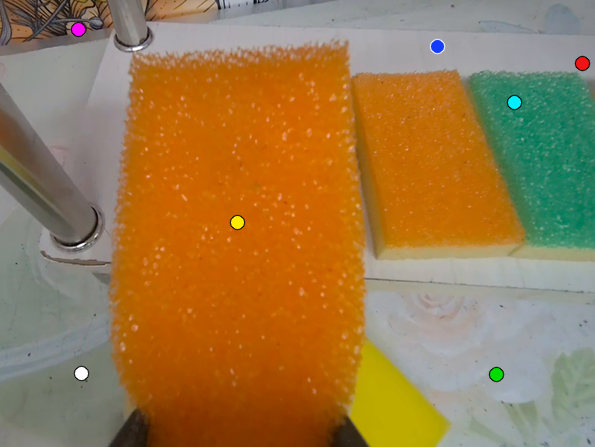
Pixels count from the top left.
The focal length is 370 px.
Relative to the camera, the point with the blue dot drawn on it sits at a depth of 302 millimeters.
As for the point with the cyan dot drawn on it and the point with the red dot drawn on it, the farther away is the point with the red dot drawn on it.
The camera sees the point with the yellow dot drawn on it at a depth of 100 millimeters.
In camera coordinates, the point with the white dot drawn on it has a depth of 221 millimeters.
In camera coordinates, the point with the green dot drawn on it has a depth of 260 millimeters.
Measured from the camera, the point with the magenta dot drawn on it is 392 millimeters away.
